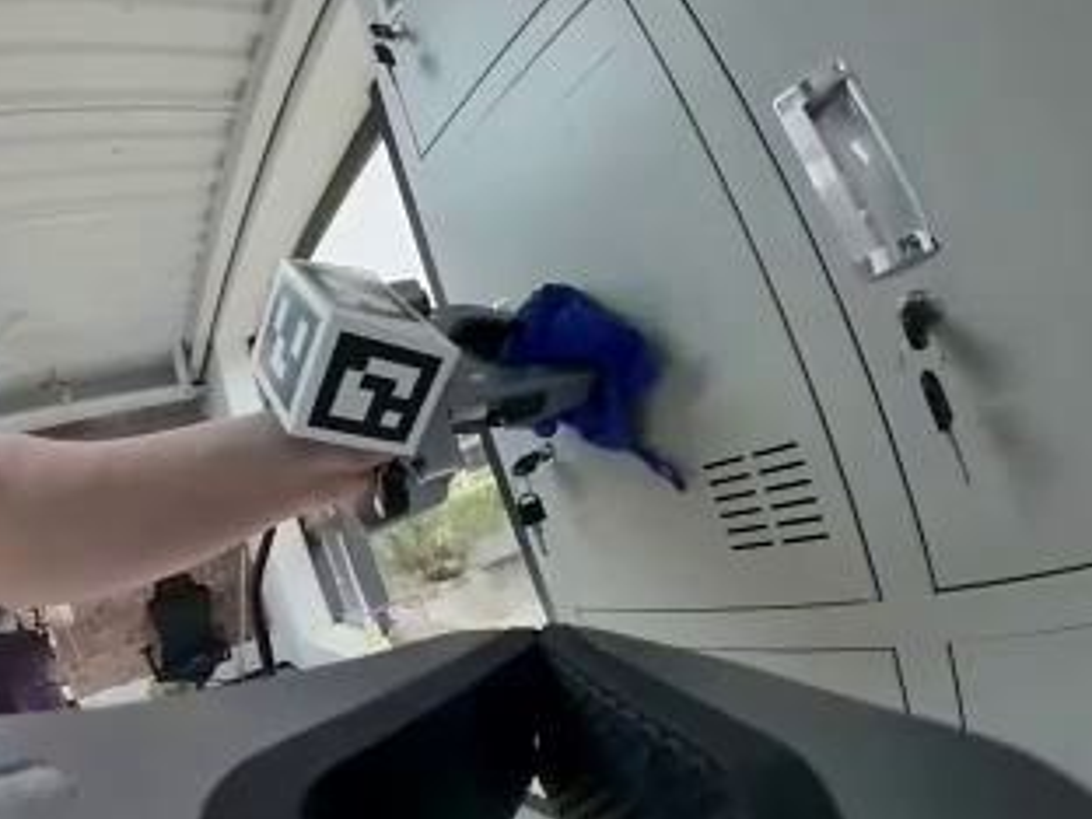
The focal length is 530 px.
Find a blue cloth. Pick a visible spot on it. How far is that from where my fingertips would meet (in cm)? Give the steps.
Where the fingertips would meet: at (504, 622), depth ≈ 10.7 cm
Blue cloth: at (558, 323), depth ≈ 32.4 cm
Forward = object depth - fingertip depth = 32.4 - 10.7 = 21.7 cm
Right of the fingertips ≈ 2.0 cm
Down from the fingertips ≈ -8.4 cm
Total distance = √(forward² + right² + down²) = √(21.7² + 2.0² + (-8.4)²) = 23.4 cm
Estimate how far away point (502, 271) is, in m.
0.43
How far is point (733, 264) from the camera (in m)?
0.28
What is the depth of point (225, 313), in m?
3.30
